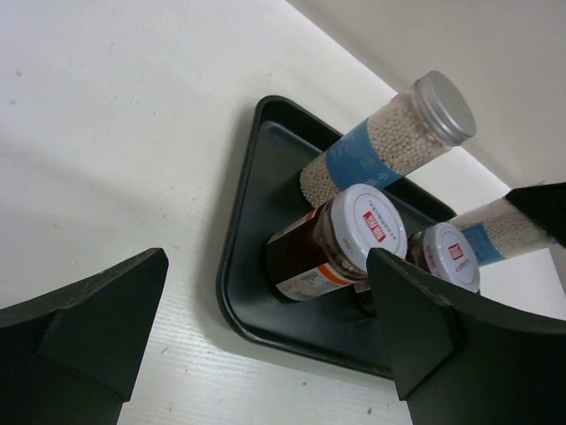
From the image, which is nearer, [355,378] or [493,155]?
[355,378]

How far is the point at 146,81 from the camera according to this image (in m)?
0.284

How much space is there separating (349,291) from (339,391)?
0.288 feet

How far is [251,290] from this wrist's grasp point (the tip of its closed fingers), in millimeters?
122

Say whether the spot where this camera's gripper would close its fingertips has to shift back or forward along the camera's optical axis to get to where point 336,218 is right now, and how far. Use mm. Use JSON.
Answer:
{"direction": "forward", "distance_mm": 66}

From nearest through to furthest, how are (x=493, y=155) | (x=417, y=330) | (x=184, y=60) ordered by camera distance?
(x=417, y=330) → (x=184, y=60) → (x=493, y=155)

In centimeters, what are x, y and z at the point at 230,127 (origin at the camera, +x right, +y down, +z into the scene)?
(-4.3, -8.4, 32.0)

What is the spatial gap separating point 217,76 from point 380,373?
0.309 metres

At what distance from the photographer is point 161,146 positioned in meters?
0.268

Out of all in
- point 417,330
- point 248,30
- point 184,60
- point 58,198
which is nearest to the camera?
point 417,330

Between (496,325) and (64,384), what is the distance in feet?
0.314

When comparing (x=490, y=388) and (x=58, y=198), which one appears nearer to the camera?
(x=490, y=388)

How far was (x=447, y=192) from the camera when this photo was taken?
54.4 centimetres

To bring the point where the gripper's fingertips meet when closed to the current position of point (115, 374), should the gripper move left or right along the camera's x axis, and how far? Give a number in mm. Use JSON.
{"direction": "left", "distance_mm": 45}

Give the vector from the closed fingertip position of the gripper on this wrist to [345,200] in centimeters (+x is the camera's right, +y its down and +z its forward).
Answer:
(4.8, -2.7, 6.8)

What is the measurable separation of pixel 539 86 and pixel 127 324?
0.696 meters

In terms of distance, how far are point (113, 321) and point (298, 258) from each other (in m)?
0.152

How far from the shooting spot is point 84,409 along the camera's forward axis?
9.0 centimetres

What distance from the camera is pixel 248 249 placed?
0.913 ft

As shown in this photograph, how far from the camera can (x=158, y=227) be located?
0.240 m

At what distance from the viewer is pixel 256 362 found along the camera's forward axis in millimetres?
244

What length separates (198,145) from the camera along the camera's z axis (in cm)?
29.0

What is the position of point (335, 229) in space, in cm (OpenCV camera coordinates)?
(3.7, 0.8, 21.5)

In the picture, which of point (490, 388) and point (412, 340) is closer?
point (490, 388)

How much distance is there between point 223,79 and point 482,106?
1.619ft

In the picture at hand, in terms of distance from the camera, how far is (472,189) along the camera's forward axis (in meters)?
0.611

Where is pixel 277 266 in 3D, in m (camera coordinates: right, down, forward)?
(0.001, 0.037, 0.262)
